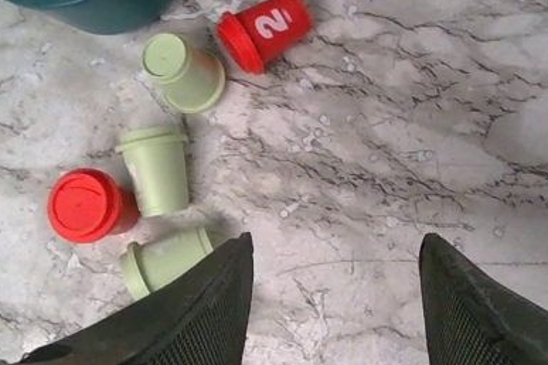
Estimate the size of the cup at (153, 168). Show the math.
Real size ~ 4.4 cm
Edge pixels: (150, 128), (158, 215)
Size in the image = sqrt((158 - 150)**2 + (215 - 128)**2) = 87 px
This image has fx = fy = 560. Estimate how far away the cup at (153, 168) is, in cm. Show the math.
Distance from the camera = focal length * real size / size in the image = 560 * 4.4 / 87 = 28.3 cm
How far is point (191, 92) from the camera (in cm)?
28.7
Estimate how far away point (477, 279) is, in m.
0.11
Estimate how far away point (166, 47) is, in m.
0.27
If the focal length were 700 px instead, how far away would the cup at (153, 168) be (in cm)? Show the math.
Distance from the camera = focal length * real size / size in the image = 700 * 4.4 / 87 = 35.4 cm
